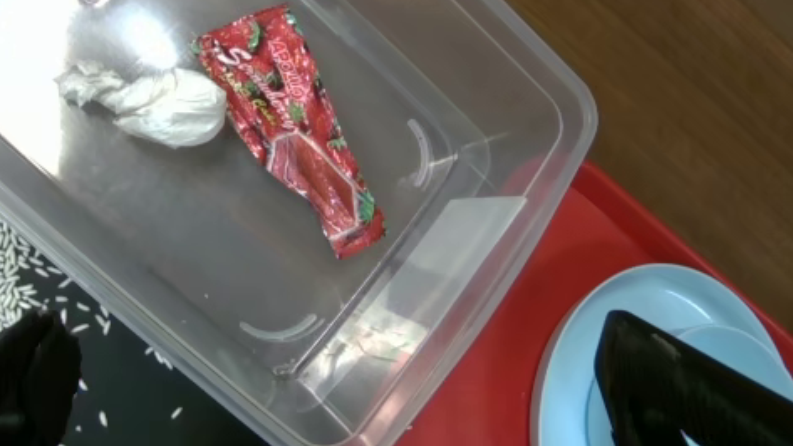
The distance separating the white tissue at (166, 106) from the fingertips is 17.6 centimetres.
